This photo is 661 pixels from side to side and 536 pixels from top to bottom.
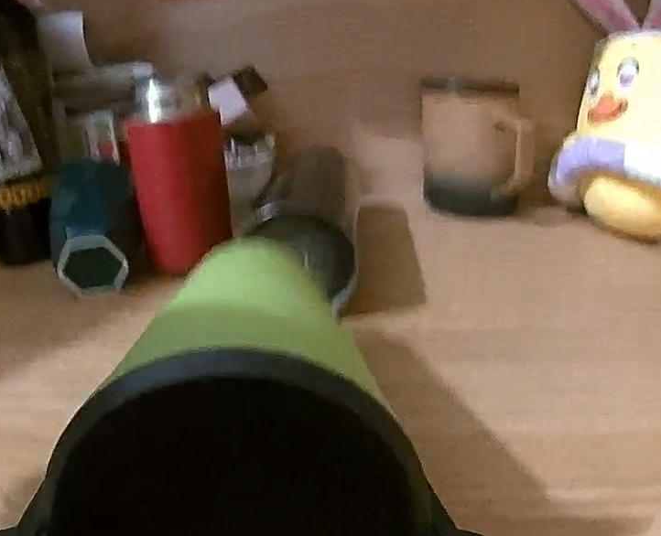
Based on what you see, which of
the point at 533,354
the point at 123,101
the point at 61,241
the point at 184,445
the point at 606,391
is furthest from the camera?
the point at 123,101

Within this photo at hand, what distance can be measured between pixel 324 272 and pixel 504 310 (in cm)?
10.5

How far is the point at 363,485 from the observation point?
0.08 meters

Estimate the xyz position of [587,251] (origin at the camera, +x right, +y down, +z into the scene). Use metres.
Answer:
(0.199, -0.018, 0.407)

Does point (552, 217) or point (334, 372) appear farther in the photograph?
point (552, 217)

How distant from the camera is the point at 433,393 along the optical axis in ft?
0.77

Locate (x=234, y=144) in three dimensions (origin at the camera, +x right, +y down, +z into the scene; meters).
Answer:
(-0.079, -0.108, 0.476)

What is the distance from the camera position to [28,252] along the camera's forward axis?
0.40 metres

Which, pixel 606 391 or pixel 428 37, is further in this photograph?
pixel 428 37

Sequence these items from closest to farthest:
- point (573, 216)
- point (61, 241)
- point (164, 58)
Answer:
point (61, 241), point (573, 216), point (164, 58)

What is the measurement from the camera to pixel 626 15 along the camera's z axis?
0.44 meters

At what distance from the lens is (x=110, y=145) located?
17.43 inches

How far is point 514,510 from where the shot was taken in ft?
0.55

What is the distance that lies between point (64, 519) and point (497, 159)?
0.43m

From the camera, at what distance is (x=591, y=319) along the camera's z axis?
0.30m

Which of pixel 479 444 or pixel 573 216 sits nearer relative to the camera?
pixel 479 444

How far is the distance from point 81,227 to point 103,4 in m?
0.32

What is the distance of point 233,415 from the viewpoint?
81 mm

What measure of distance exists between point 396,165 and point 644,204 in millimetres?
246

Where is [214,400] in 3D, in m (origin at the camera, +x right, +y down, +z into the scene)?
(-0.017, 0.019, 0.081)

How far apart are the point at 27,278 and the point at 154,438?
36.0cm

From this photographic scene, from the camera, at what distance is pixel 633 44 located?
1.307 feet

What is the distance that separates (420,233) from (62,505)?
15.19 inches
